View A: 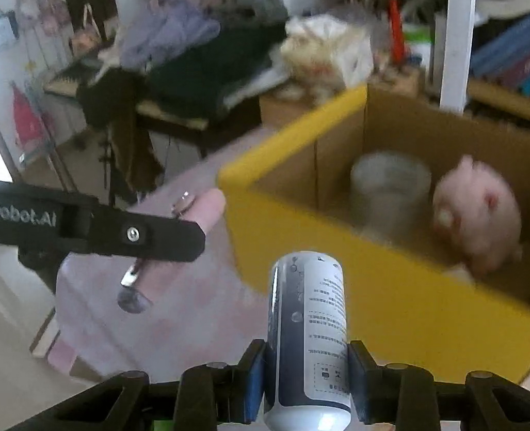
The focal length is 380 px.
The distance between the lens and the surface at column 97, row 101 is 69.7 centimetres.
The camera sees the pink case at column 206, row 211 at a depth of 18.7 centimetres.
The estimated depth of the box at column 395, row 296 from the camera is 21.2 centimetres.
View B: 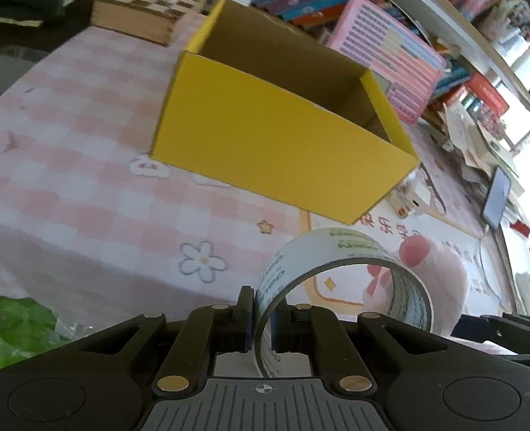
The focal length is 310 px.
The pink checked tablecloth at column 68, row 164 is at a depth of 23.4 centimetres.
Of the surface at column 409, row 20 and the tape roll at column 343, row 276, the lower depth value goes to the tape roll at column 343, row 276.
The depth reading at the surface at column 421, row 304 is 11.6 centimetres.
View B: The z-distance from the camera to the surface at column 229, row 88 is 22.3 centimetres.
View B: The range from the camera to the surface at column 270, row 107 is 23.7 centimetres.
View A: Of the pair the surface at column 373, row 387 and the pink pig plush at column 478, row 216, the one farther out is the pink pig plush at column 478, row 216.
